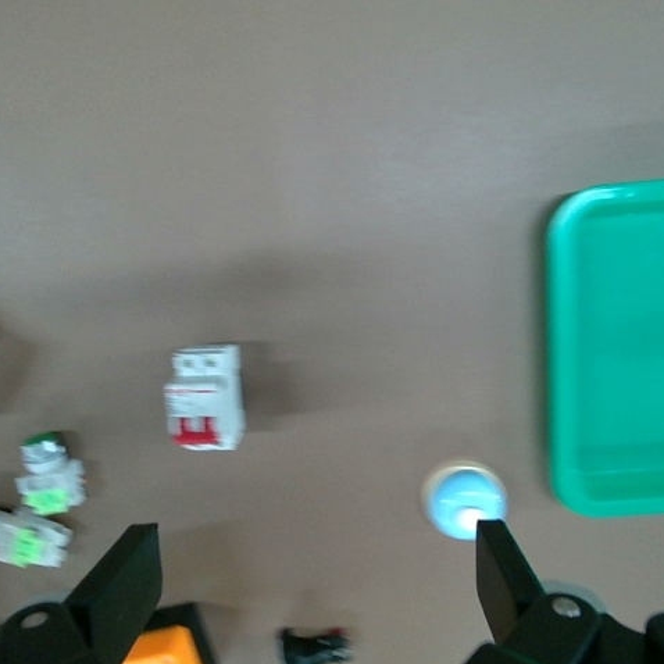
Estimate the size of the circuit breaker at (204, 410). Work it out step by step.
True size ≈ 7.5 cm
Edge pixels: (199, 348), (208, 449)
Size in the image = √((208 - 199)² + (449 - 348)²) = 101 px
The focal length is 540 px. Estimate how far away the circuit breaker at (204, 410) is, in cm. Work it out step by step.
Depth = focal length × true size / size in the image = 540 × 7.5 / 101 = 40.1 cm
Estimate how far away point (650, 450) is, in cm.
45.3
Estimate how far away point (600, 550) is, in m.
0.476
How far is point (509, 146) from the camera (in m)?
0.405
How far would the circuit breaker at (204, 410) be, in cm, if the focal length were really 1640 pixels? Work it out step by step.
Depth = focal length × true size / size in the image = 1640 × 7.5 / 101 = 121.8 cm
